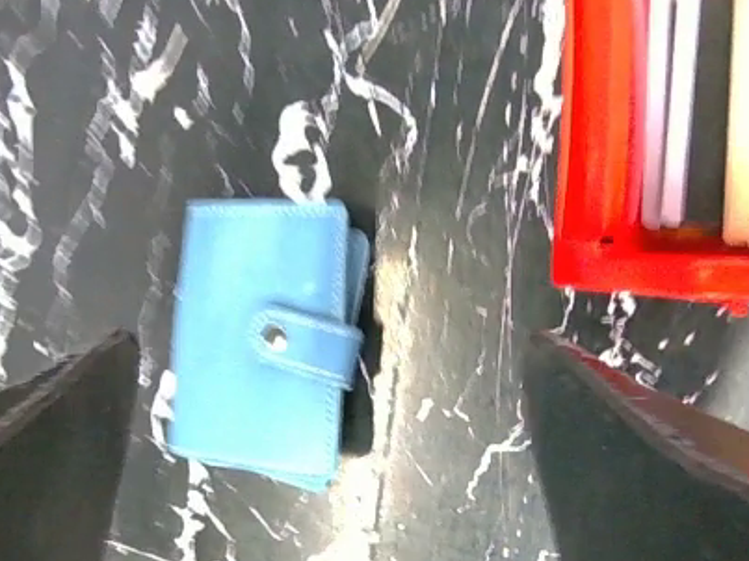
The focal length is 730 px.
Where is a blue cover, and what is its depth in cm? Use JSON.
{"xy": [275, 270], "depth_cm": 27.9}
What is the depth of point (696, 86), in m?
0.221
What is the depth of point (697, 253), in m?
0.220
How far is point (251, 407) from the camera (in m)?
0.280
